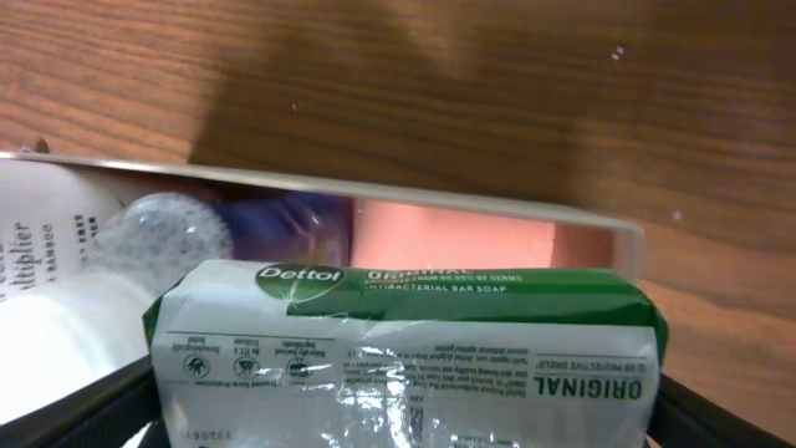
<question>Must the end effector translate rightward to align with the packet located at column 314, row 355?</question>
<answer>No</answer>
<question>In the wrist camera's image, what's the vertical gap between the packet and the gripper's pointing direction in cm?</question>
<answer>2.3 up</answer>
